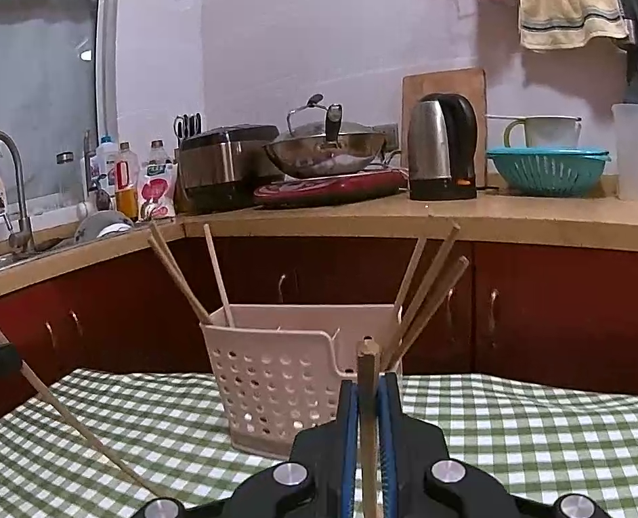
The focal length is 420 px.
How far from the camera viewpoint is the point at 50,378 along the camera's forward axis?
2.372 feet

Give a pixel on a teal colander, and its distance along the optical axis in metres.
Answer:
(549, 168), 0.748 metres

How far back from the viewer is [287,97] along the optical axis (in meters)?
1.44

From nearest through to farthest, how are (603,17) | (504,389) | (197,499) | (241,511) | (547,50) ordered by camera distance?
(241,511) < (197,499) < (504,389) < (603,17) < (547,50)

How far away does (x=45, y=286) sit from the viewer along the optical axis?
72.8 cm

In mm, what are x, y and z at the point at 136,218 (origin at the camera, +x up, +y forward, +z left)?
(136, 1239, 586)

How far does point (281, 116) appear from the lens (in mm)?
1472

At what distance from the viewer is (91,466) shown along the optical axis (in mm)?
377

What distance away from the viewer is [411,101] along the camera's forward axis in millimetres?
1151

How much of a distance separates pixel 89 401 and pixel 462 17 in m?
1.28

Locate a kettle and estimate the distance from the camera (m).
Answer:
(441, 147), 0.807 m

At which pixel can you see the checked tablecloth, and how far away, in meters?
(565, 455), 0.311 meters

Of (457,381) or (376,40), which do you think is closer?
(457,381)

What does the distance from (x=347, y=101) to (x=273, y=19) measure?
0.50 m

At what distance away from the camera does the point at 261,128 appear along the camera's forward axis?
1156 millimetres

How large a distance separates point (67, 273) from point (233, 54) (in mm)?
1183

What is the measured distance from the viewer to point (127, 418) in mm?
481

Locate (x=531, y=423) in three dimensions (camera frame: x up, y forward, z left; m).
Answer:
(-0.173, 0.372, -0.222)

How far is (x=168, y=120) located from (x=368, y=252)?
4.102 ft

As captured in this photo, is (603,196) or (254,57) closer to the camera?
(603,196)
